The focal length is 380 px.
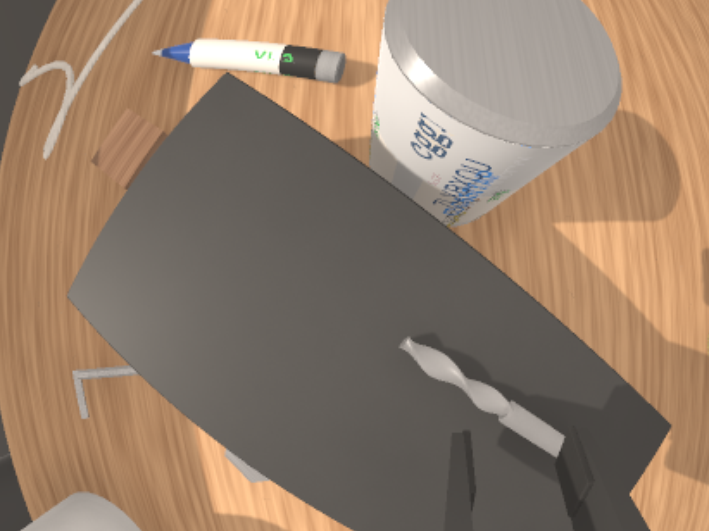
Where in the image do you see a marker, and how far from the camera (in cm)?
[261,57], 18.6 cm

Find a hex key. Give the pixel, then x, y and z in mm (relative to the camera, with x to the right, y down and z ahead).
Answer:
[95, 374], at (-152, 55, 179)

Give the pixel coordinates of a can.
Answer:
(485,83)

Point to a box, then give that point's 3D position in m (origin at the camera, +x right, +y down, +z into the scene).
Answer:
(316, 323), at (-0.011, 0.017, 0.110)

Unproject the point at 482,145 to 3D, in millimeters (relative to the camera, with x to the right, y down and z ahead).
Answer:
(32, -32, 91)

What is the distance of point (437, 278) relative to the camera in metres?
0.111

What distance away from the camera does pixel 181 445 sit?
178mm

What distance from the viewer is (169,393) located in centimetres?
10.8

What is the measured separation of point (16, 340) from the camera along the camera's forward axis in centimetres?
18.7

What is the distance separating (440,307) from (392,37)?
78mm

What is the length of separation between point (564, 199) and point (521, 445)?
0.484ft

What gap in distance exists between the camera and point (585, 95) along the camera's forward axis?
0.269 feet

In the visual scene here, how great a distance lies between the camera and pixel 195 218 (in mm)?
114

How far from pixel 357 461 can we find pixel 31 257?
0.805 feet

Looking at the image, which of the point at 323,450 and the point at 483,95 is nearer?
the point at 483,95

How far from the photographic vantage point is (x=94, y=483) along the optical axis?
0.176 meters

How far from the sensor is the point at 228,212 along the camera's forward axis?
0.374ft

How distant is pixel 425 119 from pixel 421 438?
0.092m

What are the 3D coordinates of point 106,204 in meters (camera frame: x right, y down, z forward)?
(-0.150, -0.040, 0.195)

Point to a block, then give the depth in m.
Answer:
[128, 147], 0.164 m
